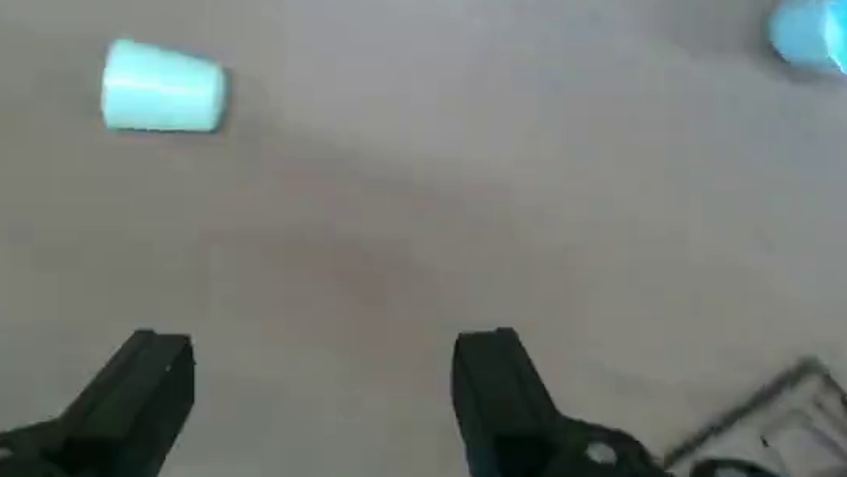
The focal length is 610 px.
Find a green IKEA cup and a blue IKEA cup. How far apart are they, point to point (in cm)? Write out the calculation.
Green IKEA cup: pixel (163, 86), depth ~ 48.2 cm
Blue IKEA cup: pixel (824, 26), depth ~ 44.8 cm
Difference across the image ~ 50.2 cm
Depth difference = 48.2 - 44.8 = 3.4 cm
Straight-line distance = sqrt(difference across the image**2 + depth difference**2) = sqrt(50.2**2 + 3.4**2) = 50.3 cm
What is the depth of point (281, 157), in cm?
54.6
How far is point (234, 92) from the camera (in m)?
0.538
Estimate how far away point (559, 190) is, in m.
0.547
